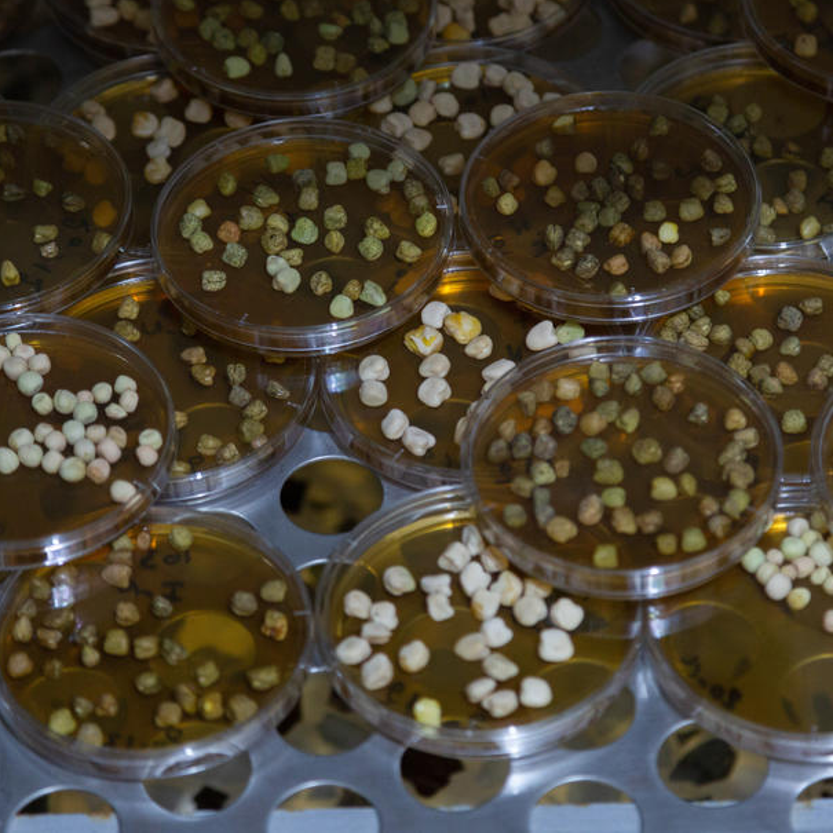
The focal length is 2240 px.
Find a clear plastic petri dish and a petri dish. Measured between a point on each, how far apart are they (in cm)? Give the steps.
Clear plastic petri dish: pixel (621, 466), depth ≈ 63.9 cm
Petri dish: pixel (467, 647), depth ≈ 61.4 cm
Difference in the image plane ≈ 6.6 cm
Depth difference = 63.9 - 61.4 = 2.5 cm
Straight-line distance = sqrt(difference in the image plane^2 + depth difference^2) = sqrt(6.6^2 + 2.5^2) = 7.1 cm
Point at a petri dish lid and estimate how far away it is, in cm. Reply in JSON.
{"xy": [186, 627], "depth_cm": 62.2}
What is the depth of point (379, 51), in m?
0.72
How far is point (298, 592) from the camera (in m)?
0.62
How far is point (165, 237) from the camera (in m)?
0.69
